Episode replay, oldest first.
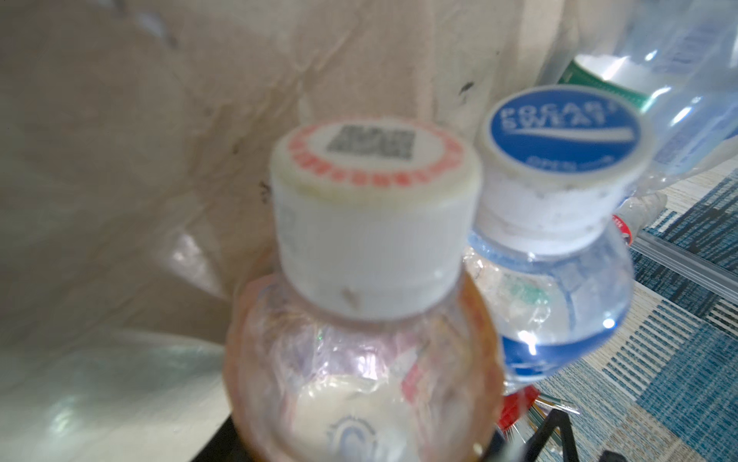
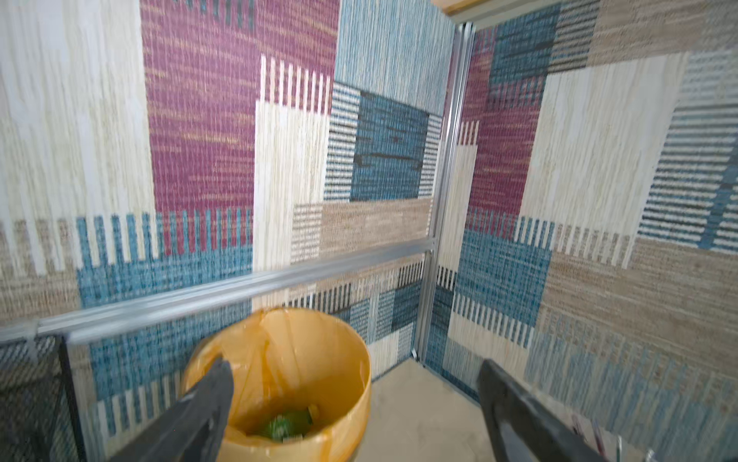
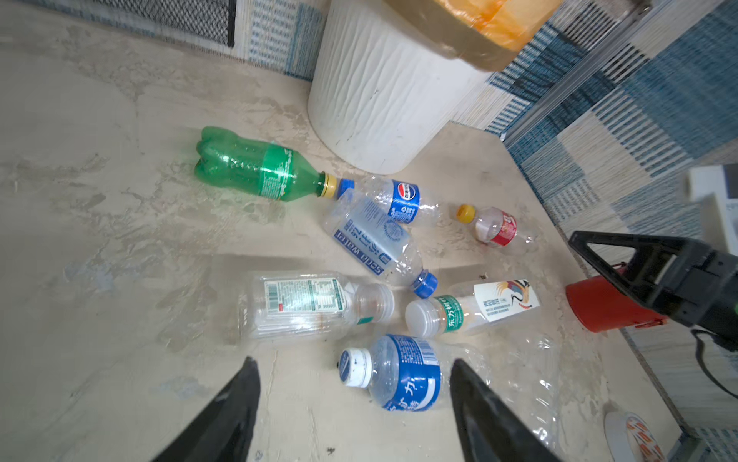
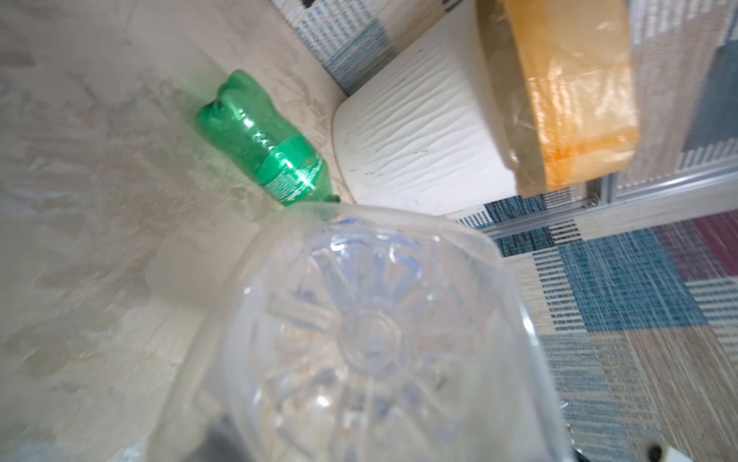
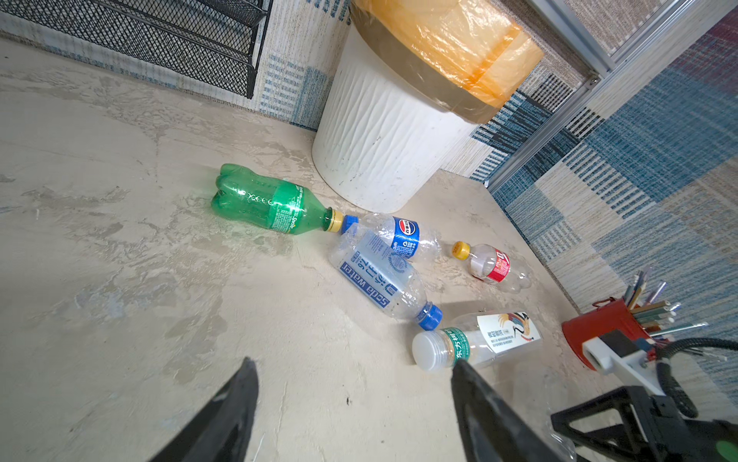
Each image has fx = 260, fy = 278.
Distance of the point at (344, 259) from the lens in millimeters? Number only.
332
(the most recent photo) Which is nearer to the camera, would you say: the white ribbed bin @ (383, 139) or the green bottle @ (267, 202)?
green bottle
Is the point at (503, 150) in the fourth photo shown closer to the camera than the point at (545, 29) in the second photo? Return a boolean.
true
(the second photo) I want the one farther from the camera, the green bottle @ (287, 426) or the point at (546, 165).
point at (546, 165)
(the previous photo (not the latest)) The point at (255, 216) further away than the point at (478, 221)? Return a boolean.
false
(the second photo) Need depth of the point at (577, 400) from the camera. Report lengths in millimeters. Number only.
587
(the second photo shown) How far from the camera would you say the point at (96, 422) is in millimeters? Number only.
365
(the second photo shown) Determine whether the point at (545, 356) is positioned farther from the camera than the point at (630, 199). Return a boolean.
true
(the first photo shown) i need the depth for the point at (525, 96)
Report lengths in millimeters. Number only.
61
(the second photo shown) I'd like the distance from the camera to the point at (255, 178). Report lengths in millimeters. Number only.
424
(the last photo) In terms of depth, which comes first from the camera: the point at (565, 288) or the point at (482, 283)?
point at (482, 283)
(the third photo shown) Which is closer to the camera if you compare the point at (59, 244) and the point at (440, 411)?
point at (59, 244)
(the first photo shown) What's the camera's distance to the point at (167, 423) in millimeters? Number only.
85
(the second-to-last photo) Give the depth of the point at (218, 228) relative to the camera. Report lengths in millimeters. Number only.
213
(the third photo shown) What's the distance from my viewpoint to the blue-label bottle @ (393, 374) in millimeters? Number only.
234
